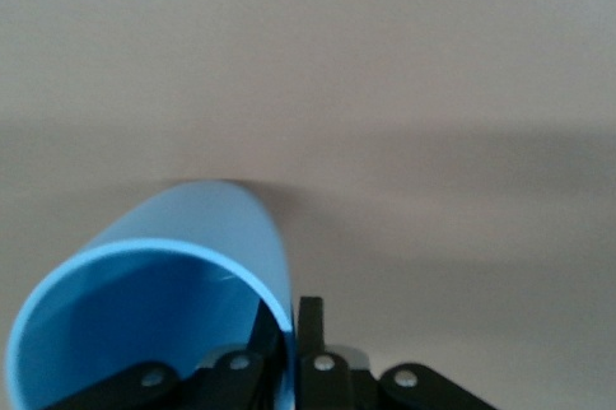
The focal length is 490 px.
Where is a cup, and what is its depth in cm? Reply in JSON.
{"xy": [148, 318], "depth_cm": 19.0}
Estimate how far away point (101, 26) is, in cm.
21.3
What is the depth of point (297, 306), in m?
0.243
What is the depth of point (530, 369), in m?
0.251
